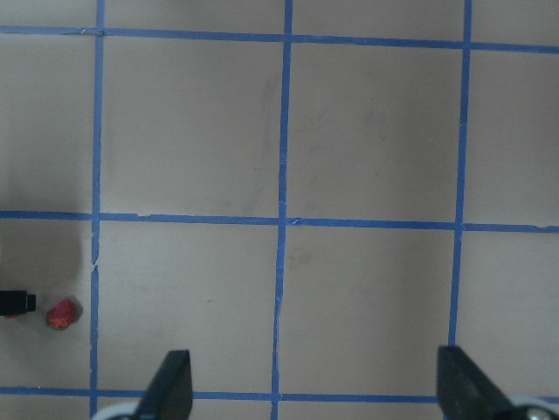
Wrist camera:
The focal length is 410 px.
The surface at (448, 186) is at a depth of 0.535m.
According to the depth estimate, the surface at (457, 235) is 0.537m from the camera.
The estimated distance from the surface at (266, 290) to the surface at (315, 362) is 0.116m.
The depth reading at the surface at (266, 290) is 0.534m.
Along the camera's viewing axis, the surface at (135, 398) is 0.535m out.
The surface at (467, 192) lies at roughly 0.535m from the camera.
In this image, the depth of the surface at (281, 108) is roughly 0.526m.
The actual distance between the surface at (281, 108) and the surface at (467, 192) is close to 0.269m.
